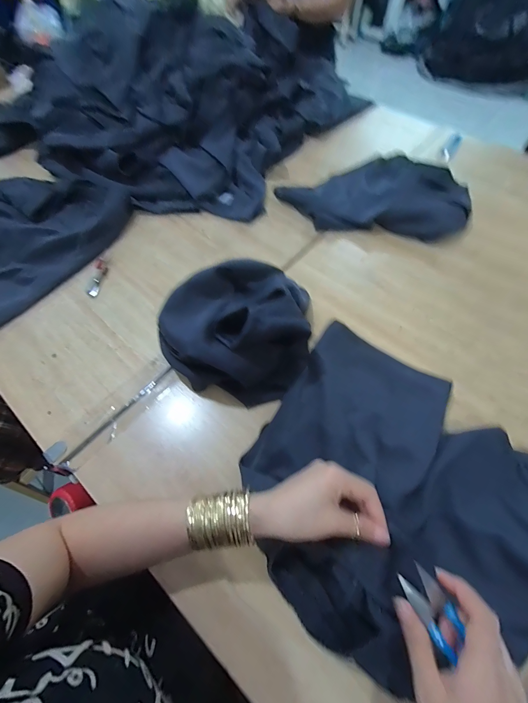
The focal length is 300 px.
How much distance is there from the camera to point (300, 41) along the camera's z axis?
101.8 centimetres

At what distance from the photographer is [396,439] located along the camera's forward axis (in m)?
0.407

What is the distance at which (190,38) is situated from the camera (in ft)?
2.353

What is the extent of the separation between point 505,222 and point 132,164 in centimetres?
91.4

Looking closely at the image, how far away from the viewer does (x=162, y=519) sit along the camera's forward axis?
30.9 cm

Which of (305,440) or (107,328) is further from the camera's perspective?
(107,328)

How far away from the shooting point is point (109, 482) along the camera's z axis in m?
0.401

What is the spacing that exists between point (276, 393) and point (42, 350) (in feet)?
1.299

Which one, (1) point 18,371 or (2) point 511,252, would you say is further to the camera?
(2) point 511,252

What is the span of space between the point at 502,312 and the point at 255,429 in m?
0.478

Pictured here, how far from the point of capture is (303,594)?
1.060ft

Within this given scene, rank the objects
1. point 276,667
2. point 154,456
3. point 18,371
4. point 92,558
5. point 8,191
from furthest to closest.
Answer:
point 8,191 > point 18,371 > point 154,456 > point 276,667 > point 92,558

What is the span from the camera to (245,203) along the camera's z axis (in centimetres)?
66.9

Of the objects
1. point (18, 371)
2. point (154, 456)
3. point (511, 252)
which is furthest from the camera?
point (511, 252)

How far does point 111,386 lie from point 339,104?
3.102 feet

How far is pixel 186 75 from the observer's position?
0.651 m

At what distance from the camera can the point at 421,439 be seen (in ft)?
1.323

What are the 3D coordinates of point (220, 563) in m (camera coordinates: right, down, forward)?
(-0.052, 0.253, 0.360)

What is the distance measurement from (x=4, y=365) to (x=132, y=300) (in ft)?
0.744

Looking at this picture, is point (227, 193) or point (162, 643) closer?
point (162, 643)

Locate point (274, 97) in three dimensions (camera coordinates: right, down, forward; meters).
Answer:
(0.027, -0.635, 0.754)

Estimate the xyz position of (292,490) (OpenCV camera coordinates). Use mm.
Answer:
(28, 135, 293)

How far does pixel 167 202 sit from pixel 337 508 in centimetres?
68.0
